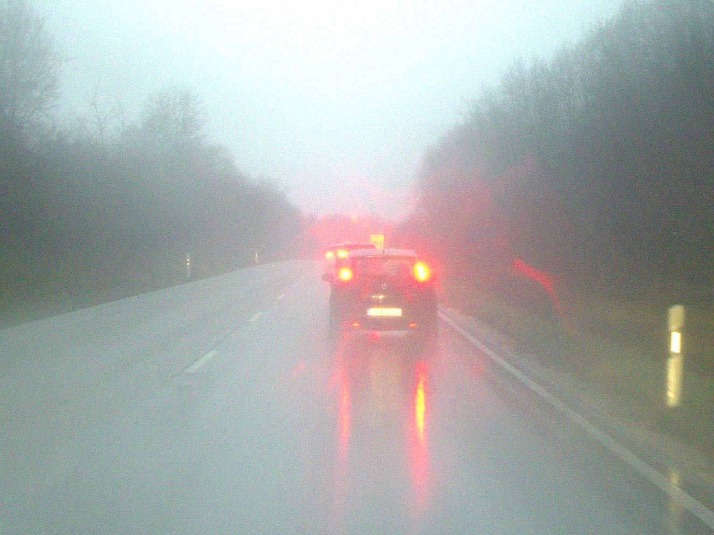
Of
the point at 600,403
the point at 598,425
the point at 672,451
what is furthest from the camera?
the point at 600,403

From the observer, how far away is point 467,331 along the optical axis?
2341 centimetres

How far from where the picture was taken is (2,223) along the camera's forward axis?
46.7 metres

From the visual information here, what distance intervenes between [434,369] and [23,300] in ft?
58.5

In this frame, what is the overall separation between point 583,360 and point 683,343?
6411mm

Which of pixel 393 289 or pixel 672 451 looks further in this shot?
pixel 393 289

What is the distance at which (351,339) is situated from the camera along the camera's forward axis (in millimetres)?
23520

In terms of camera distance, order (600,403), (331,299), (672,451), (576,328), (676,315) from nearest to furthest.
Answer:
1. (672,451)
2. (676,315)
3. (600,403)
4. (331,299)
5. (576,328)

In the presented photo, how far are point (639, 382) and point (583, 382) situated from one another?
2.29ft

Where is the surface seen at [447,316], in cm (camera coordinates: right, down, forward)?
(133, 71, 2357)

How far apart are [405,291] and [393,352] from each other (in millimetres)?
913

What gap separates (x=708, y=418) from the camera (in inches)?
539

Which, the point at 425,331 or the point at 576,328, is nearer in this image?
the point at 425,331

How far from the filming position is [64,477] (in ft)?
33.3

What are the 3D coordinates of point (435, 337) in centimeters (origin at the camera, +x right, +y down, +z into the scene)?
(116, 102, 2345)

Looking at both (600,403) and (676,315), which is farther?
(600,403)

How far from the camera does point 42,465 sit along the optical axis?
1102cm

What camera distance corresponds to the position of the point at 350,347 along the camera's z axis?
926 inches

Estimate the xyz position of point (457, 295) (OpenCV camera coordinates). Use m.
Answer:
(1.49, 0.41, 23.67)

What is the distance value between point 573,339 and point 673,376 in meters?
9.77

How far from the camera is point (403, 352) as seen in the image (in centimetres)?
2351

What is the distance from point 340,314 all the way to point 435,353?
1.49 metres

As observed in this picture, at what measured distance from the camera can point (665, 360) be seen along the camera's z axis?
14.4 meters
